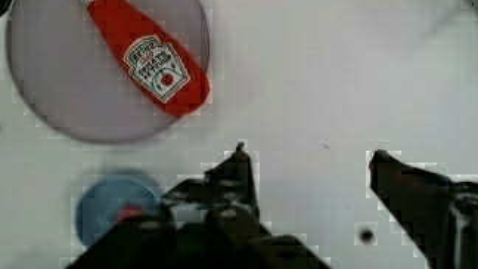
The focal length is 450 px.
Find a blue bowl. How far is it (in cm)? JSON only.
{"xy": [114, 209], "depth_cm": 56.0}
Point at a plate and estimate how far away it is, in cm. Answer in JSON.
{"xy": [53, 98], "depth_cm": 56.1}
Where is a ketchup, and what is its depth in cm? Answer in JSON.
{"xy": [142, 50], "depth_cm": 51.3}
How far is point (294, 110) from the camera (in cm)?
57.2
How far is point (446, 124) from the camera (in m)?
0.57
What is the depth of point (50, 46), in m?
0.55
